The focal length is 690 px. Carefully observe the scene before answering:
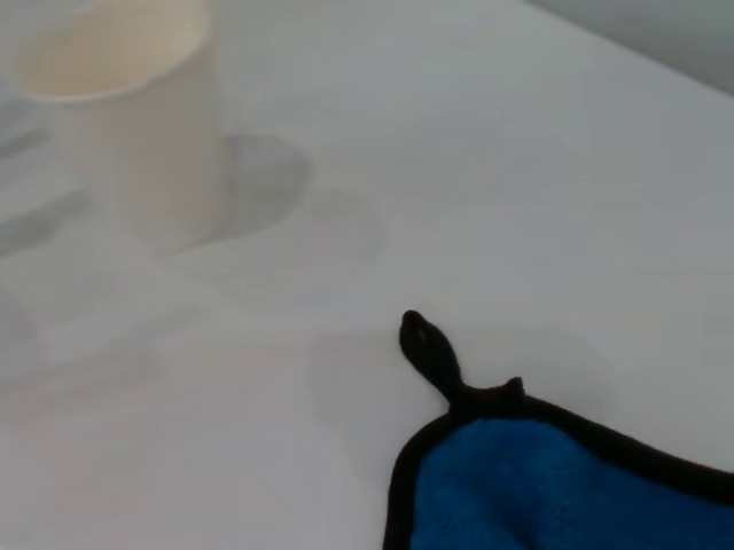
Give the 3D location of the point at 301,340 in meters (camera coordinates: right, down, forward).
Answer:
(-0.030, 0.027, 0.286)

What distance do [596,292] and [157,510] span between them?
0.633 ft

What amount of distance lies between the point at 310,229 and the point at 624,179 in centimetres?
15.5

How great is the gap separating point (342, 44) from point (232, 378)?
0.24 meters

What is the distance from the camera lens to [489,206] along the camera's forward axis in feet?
1.09

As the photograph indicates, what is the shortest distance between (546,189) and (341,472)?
17.3 cm

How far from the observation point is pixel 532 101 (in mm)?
383

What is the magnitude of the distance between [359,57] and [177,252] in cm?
17.5

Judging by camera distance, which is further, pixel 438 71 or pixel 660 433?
pixel 438 71

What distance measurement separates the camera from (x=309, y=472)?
0.25 meters

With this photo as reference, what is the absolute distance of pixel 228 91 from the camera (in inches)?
15.83

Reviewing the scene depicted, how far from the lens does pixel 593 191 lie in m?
0.34

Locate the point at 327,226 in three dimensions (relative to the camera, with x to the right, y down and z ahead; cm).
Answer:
(-2.2, -2.4, 32.9)

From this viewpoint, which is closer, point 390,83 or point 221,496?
point 221,496

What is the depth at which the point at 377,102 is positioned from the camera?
0.39 meters

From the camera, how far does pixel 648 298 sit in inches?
11.57

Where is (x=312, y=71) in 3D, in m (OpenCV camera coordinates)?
(-0.037, -0.121, 0.411)

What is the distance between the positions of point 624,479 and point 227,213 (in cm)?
20.9

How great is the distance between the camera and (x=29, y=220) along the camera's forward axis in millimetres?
344

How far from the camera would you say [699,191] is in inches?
13.10

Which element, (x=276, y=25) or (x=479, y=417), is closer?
(x=479, y=417)
